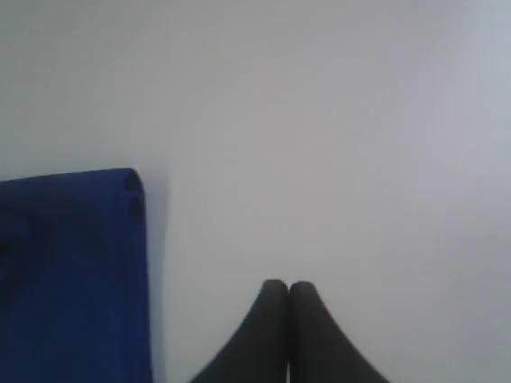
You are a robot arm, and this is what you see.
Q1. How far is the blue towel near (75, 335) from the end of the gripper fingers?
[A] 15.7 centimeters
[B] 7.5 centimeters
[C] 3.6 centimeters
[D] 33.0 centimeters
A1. A

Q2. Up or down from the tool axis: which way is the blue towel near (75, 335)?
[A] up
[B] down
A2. B

